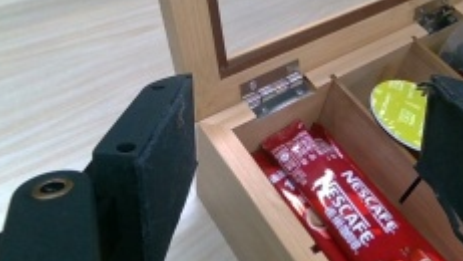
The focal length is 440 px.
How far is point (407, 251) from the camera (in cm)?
20.6
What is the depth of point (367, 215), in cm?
20.8
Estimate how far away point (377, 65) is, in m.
0.26
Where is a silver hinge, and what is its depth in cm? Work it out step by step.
Position in the image: (279, 87)
Edge pixels: (267, 74), (282, 105)
Apparent span = √((282 − 267)² + (105 − 74)²) = 34 px
True span ≈ 1.8 cm
Distance from the camera = focal length × true span / apparent span = 440 × 1.8 / 34 = 23.3 cm
